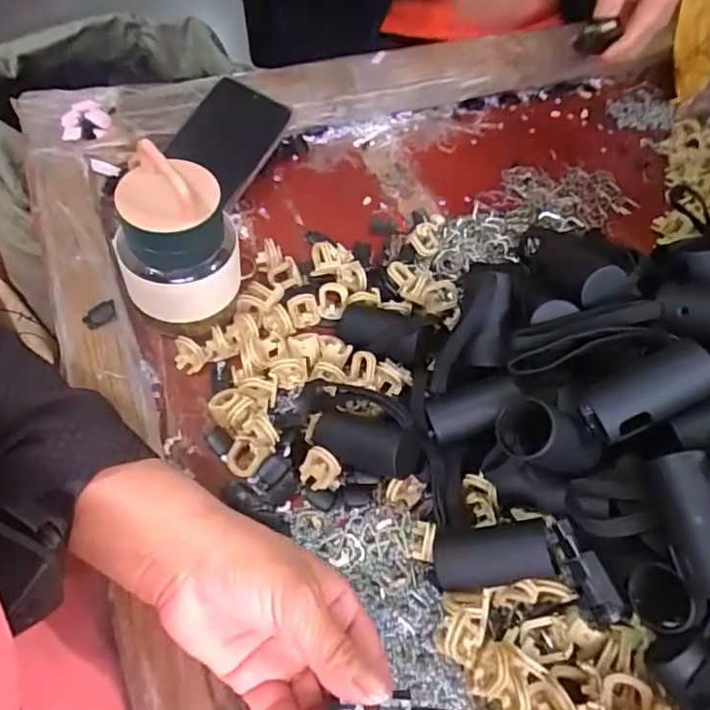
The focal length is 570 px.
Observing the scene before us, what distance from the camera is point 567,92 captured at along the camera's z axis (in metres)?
0.61

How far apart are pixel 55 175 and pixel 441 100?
365 millimetres

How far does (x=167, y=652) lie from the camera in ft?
0.97

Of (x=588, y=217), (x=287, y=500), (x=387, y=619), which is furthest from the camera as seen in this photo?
(x=588, y=217)

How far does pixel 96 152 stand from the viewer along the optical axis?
473 millimetres

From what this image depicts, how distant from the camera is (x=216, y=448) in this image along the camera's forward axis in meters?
0.37

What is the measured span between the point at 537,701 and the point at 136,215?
1.105ft

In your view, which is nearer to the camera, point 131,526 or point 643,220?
point 131,526

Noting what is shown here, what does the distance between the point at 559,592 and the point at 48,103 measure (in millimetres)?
560

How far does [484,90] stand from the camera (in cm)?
57.1

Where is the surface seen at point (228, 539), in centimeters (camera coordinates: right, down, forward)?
(-5.5, 8.0, 24.9)

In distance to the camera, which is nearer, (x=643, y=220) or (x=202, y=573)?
(x=202, y=573)

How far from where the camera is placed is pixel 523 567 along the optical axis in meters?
0.30

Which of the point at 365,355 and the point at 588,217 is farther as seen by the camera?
the point at 588,217

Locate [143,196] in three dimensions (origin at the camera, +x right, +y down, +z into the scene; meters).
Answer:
(-0.124, -0.093, 0.327)

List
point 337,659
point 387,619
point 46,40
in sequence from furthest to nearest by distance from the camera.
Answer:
point 46,40 > point 387,619 > point 337,659

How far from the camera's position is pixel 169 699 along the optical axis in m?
0.28

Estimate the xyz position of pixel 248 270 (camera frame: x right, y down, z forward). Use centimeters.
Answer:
(-8.6, -6.8, 45.3)

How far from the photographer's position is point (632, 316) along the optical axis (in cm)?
31.9

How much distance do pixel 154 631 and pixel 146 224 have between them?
22.0cm

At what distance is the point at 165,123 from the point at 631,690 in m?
0.51

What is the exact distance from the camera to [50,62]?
81.7 centimetres

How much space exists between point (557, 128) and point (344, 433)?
42.4cm
